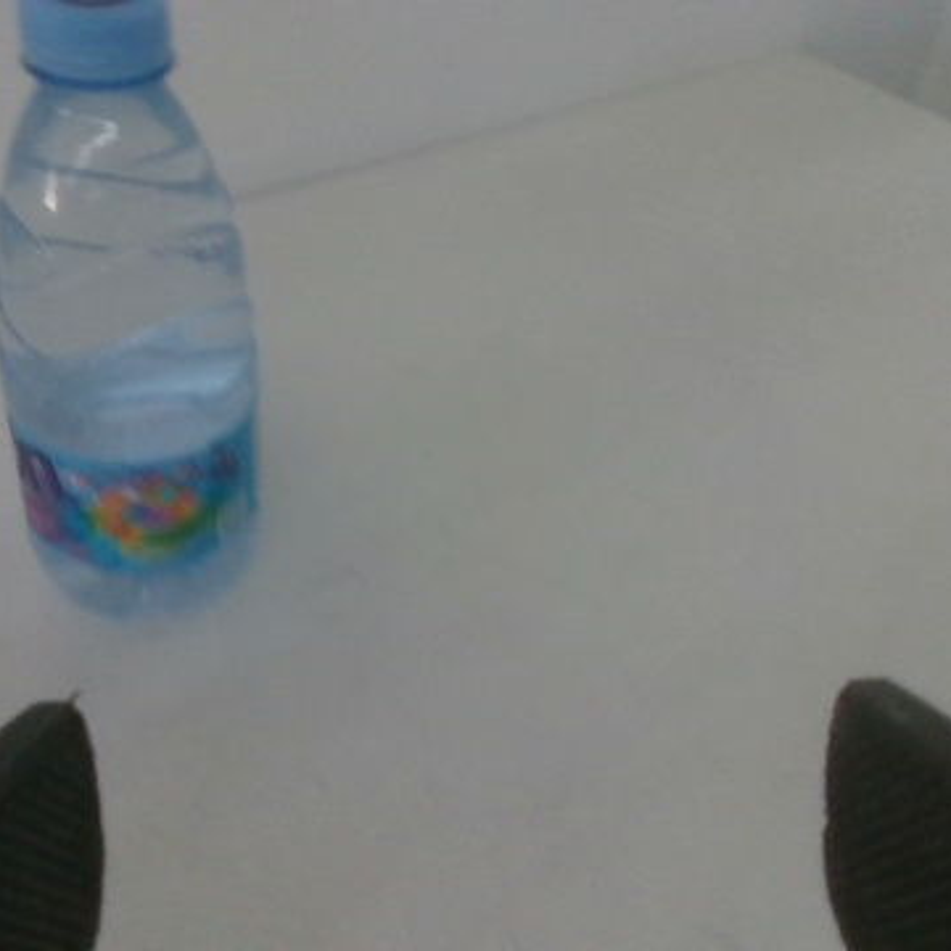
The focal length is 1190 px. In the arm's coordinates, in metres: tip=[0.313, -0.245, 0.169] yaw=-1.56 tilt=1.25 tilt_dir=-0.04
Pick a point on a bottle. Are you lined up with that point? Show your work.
Bottle: at (128, 344)
Spot straight below the gripper: below the picture
Gap right in the picture: about -0.062 m
Gap up in the picture: about 0.162 m
Picture right, in the arm's axes = (cos(yaw), sin(yaw)) = (cos(-1.56), sin(-1.56)) = (0.011, -1.000)
Picture up, in the arm's axes = (-sin(yaw), cos(yaw)) = (1.000, 0.011)
Move = gap right * picture right + gap up * picture up = -0.062 * (0.011, -1.000) + 0.162 * (1.000, 0.011) = (0.161, 0.064) m
New position = tip + move = (0.313, -0.245) + (0.161, 0.064) = (0.474, -0.181) m
Distance to move = sqrt(0.161^2 + 0.064^2) = 0.173 m
Lined up (within 0.02 m)? 0.173 >= 0.02, so no
